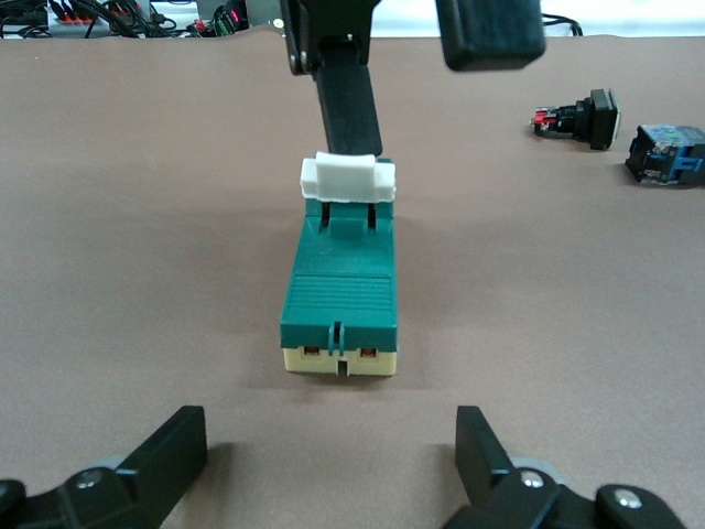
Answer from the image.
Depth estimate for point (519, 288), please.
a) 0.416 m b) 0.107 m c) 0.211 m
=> c
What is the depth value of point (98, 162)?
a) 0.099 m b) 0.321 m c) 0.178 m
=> b
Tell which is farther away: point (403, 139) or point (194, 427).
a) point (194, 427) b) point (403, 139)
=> b
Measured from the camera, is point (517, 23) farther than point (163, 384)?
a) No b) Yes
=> a
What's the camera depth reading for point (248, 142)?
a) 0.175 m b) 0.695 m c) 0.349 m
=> c
